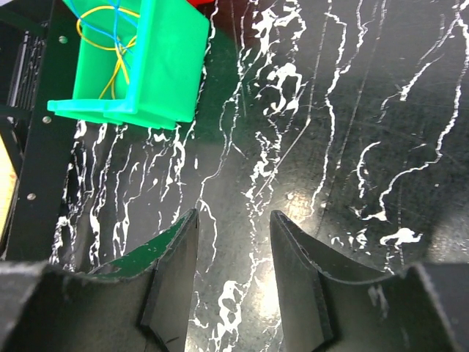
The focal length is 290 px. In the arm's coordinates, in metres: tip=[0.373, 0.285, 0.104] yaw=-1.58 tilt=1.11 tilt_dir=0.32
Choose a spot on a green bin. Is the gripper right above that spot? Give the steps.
Green bin: at (165, 60)
Going straight down, the gripper lands at: (298, 217)
Offset right in the image ≈ -0.088 m
Offset up in the image ≈ 0.130 m
Image right, in the arm's axes = (cos(yaw), sin(yaw)) = (cos(-1.58), sin(-1.58)) = (-0.009, -1.000)
Image up, in the arm's axes = (-sin(yaw), cos(yaw)) = (1.000, -0.009)
Move = offset right × image right + offset up × image up = -0.088 × (-0.009, -1.000) + 0.130 × (1.000, -0.009) = (0.131, 0.087) m
New position = tip + move = (0.373, 0.285) + (0.131, 0.087) = (0.504, 0.372) m
Distance to move = √(0.131² + 0.087²) = 0.157 m
Lined up (within 0.02 m)? 0.157 ≥ 0.02, so no
